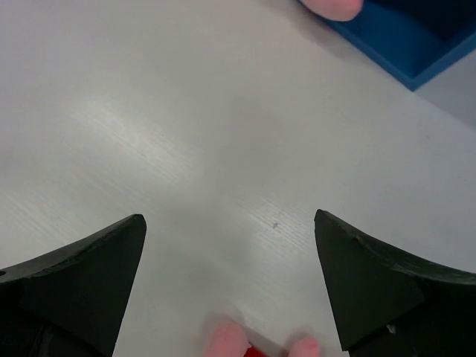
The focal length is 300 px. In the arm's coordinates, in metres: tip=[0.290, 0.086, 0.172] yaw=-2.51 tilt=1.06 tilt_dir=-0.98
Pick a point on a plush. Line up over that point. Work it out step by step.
Plush: at (228, 341)
Where the gripper would land: (225, 227)
Gap right in the image ~ 0.002 m
Gap up in the image ~ -0.104 m
Image right, in the arm's axes = (cos(yaw), sin(yaw)) = (cos(-2.51), sin(-2.51)) = (-0.807, -0.590)
Image up, in the arm's axes = (-sin(yaw), cos(yaw)) = (0.590, -0.807)
Move = gap right * image right + gap up * image up = 0.002 * (-0.807, -0.590) + (-0.104) * (0.590, -0.807) = (-0.063, 0.083) m
Goal = tip + move = (0.290, 0.086) + (-0.063, 0.083) = (0.227, 0.169) m
Length of the move = sqrt((-0.063)**2 + 0.083**2) = 0.104 m
Lined up already (within 0.02 m)? 0.104 >= 0.02, so no
